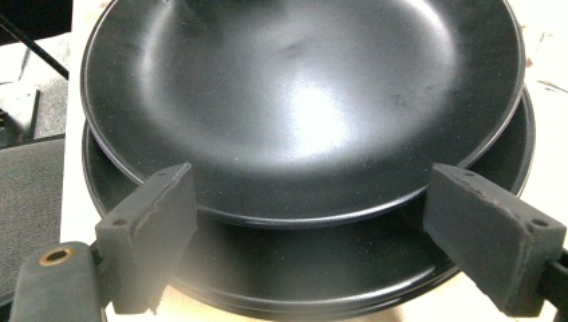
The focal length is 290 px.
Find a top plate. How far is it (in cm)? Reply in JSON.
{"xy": [312, 97], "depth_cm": 15.4}
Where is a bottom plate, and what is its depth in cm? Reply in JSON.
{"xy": [343, 271], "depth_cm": 10.4}
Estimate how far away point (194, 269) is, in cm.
10.1
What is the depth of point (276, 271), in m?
0.11
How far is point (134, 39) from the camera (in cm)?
17.0
